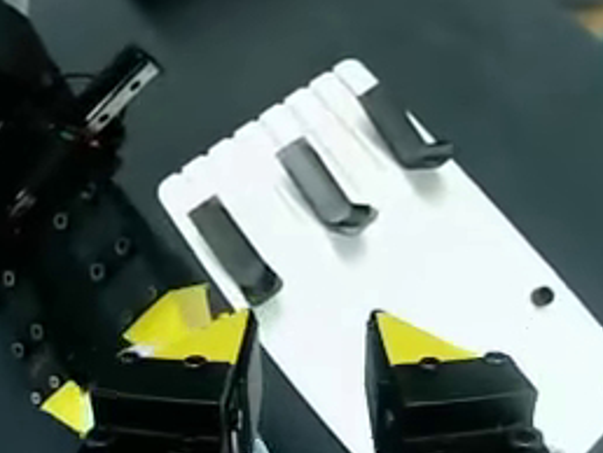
How far does the camera sit from the surface at [272, 349]? Measure in centimetres. Tell me briefly.

Maybe 27.2 cm.

Tell me which of the surface at [597, 85] and the surface at [545, 388] sits nearer to the lens. Answer in a sentence.

The surface at [545, 388] is the nearer one.

In this picture, how far from the camera is the surface at [463, 314]? Measure in centimetres. Answer in a sentence.

The camera is 27.2 cm from the surface at [463, 314].

Estimate the camera's range to the surface at [489, 300]. Measure in centimetres. Tell me briefly.

27.3 cm, roughly.

Estimate depth: the surface at [590, 208]. Measure in centimetres. Answer in a sentence.

It's about 29.2 cm away.

Checking: how far is the surface at [52, 194] from the surface at [590, 208]? Measure in centimetres. Tell me briefly.

Roughly 31.0 cm.

Estimate the real-world distance between the surface at [272, 349] and the surface at [597, 85]. Measure in centimetres. Tell me briefly.

roughly 30.0 cm

Could you check if the surface at [52, 194] is closer to the camera than 10 cm?

no

